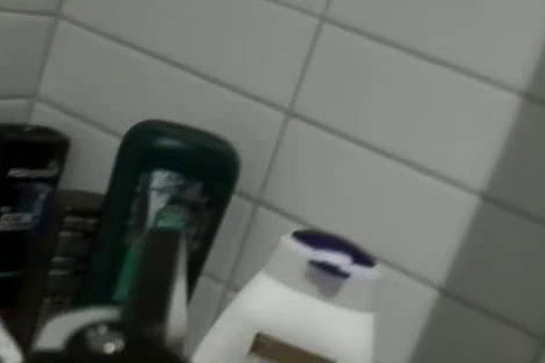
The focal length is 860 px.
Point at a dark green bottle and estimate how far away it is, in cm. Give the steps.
Position in the image: (174, 175)
Edge pixels: (104, 206), (213, 237)
Apparent span = √((213 - 104)² + (237 - 206)²) = 113 px
Physical span ≈ 8.2 cm
Distance from the camera = focal length · physical span / apparent span = 860 · 8.2 / 113 = 62.4 cm
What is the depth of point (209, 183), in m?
0.595
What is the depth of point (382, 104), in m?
0.621
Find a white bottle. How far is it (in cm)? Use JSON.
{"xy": [288, 339], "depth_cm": 47.3}
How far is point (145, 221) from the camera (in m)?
0.599
